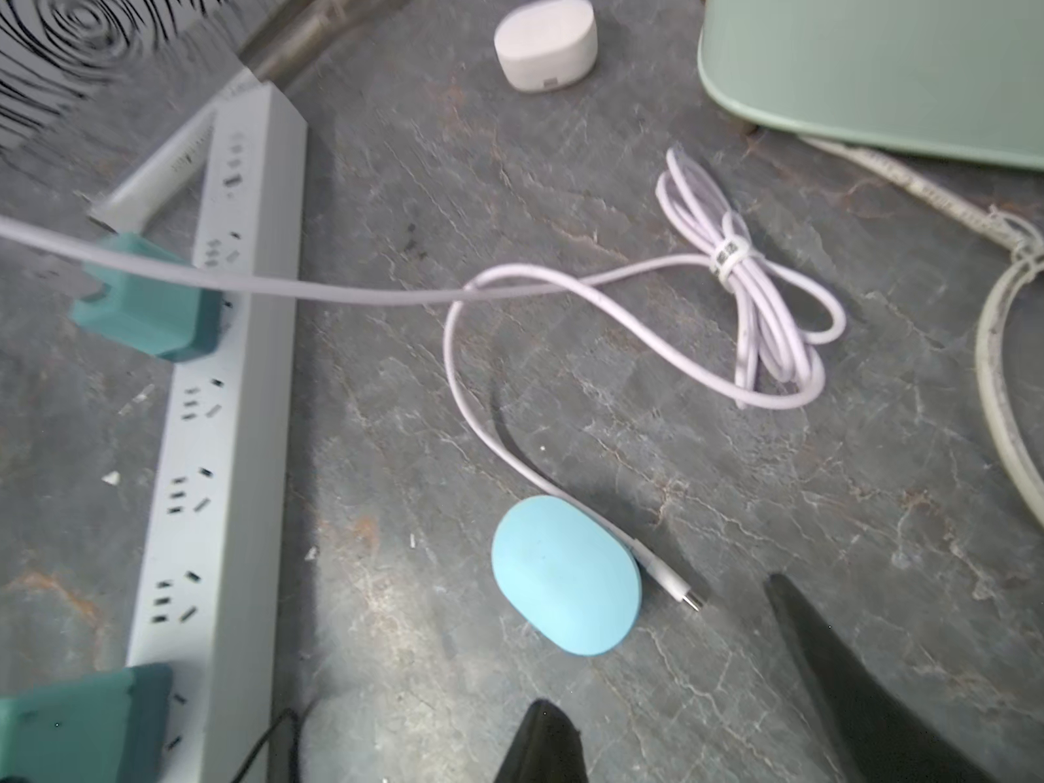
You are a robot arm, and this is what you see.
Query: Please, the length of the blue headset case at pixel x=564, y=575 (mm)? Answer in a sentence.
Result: The estimate for the length of the blue headset case at pixel x=564, y=575 is 55mm.
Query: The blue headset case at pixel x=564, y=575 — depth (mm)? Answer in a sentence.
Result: The blue headset case at pixel x=564, y=575 lies at roughly 149mm from the camera.
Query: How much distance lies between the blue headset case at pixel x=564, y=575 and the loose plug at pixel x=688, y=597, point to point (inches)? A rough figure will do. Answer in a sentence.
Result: The real-world distance between the blue headset case at pixel x=564, y=575 and the loose plug at pixel x=688, y=597 is approximately 2in.
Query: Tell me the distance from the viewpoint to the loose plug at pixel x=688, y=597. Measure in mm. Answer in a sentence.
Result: The loose plug at pixel x=688, y=597 appears at a camera distance of 168mm.
